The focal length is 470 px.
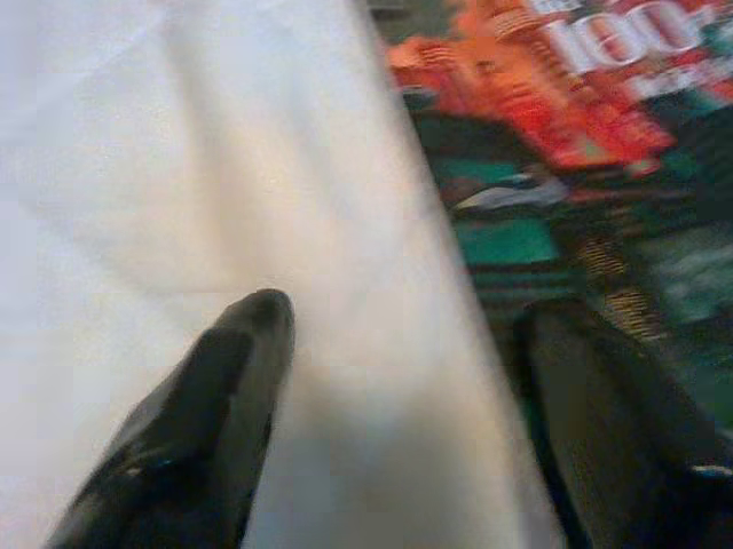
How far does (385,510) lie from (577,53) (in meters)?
0.15

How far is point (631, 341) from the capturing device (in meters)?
0.07

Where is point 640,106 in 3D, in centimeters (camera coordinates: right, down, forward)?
(8.6, -5.4, 14.6)

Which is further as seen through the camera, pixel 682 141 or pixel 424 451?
pixel 682 141

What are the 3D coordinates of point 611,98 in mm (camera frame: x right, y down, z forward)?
(77, -57, 148)

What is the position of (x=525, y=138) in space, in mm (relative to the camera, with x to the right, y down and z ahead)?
(46, -41, 137)

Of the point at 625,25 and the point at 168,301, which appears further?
the point at 625,25

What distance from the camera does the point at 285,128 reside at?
149 mm

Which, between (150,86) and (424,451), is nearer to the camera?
(424,451)

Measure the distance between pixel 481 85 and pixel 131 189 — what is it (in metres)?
0.11

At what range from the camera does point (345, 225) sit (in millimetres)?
128

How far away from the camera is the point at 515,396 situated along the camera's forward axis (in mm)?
99

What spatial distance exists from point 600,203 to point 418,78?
0.07m

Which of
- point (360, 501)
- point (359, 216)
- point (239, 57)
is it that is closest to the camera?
point (360, 501)

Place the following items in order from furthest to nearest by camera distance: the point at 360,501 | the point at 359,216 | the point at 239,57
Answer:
the point at 239,57 > the point at 359,216 > the point at 360,501

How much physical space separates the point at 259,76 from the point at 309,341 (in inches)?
4.04

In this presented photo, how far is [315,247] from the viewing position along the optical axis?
4.92 inches

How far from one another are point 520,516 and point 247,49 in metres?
0.17

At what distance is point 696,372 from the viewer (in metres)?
0.10

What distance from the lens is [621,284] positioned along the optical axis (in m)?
0.11

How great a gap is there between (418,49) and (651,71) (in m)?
0.08

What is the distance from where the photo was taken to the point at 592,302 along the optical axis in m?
0.11

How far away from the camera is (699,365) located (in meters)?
0.10
